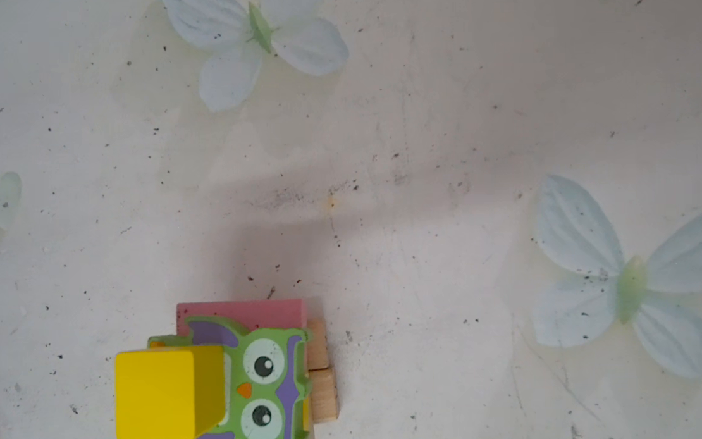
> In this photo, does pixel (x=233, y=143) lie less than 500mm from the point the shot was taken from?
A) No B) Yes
B)
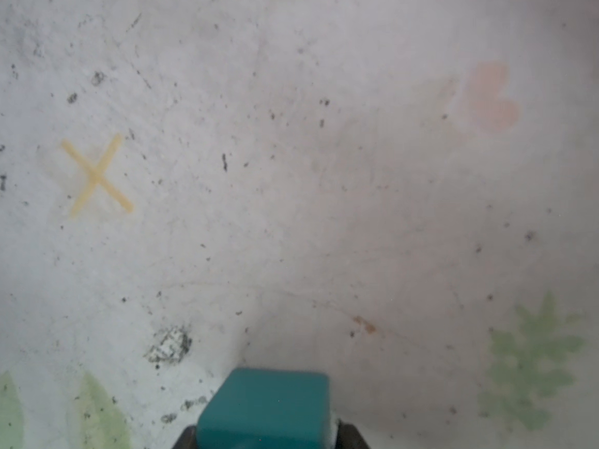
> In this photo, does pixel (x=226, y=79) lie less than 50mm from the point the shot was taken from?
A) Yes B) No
B)
